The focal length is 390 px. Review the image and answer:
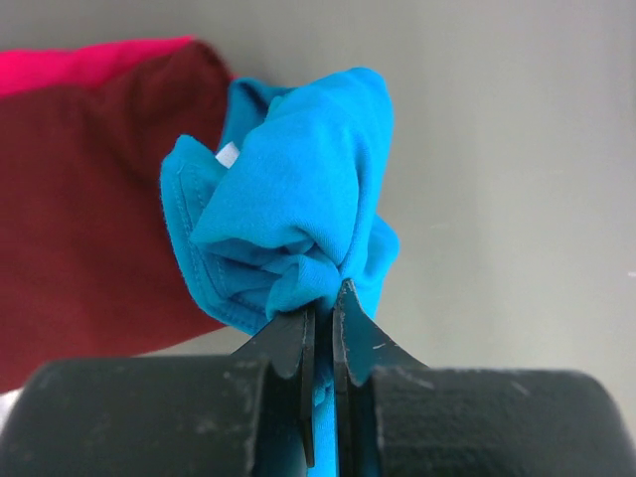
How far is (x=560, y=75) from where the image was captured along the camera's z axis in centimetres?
37.9

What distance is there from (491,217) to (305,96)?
0.991 ft

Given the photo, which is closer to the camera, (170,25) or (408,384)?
(408,384)

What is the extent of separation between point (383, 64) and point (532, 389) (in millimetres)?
351

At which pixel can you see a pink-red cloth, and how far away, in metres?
[90,62], 0.267 metres

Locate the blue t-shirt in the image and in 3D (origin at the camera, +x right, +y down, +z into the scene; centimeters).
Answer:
(299, 209), at (-0.7, -0.9, 11.1)

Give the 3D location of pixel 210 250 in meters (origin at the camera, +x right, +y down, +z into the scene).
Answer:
(-0.034, 0.004, 0.118)

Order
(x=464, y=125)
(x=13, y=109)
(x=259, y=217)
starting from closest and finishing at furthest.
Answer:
(x=259, y=217), (x=13, y=109), (x=464, y=125)

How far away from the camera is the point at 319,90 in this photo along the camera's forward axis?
142mm

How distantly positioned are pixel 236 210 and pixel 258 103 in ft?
0.61

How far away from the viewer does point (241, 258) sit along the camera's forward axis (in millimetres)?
120

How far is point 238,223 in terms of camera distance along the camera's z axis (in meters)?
0.11

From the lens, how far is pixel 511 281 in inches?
15.73

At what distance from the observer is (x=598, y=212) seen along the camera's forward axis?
0.41 metres

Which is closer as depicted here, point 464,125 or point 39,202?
point 39,202

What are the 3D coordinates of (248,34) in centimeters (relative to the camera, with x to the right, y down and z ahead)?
(-6.0, -16.6, 31.2)

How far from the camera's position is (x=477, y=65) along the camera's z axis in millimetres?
359

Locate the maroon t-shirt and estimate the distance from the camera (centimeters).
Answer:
[90, 209], 26.1 centimeters

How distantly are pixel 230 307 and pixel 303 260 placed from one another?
0.03 m

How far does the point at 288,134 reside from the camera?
0.12 m
